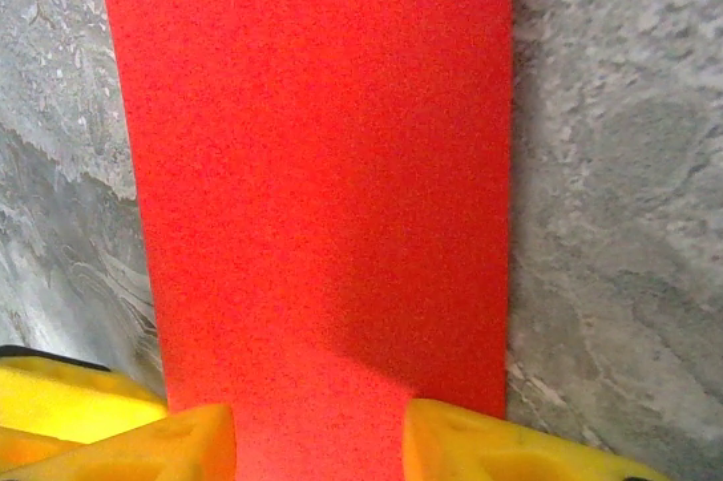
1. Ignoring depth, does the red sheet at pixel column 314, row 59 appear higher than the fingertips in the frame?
Yes
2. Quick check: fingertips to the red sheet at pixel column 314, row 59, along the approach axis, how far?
Approx. 2.0 cm
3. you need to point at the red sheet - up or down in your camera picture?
Up
